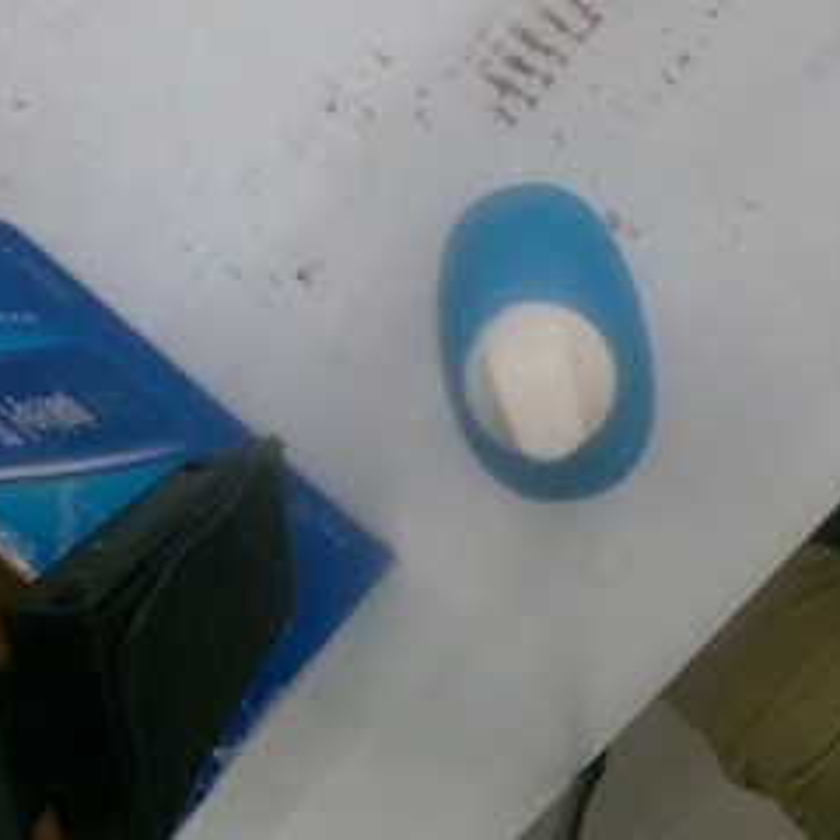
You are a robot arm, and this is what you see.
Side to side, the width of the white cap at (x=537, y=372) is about 3.2 cm.
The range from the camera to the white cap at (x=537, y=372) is 15.6 cm.
